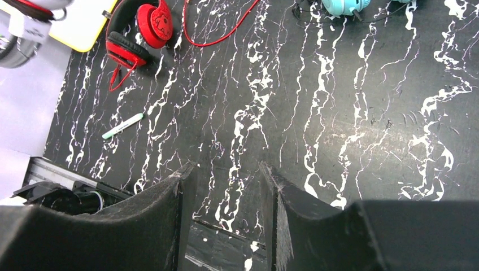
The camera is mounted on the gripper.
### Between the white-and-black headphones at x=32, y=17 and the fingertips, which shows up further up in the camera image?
In the camera image, the white-and-black headphones at x=32, y=17 appears further up.

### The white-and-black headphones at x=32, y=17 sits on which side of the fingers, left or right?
Left, judging by the image.

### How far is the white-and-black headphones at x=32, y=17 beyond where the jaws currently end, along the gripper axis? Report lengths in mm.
Looks like 278 millimetres.

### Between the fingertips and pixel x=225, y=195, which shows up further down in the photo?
Pixel x=225, y=195 is further down in the photo.

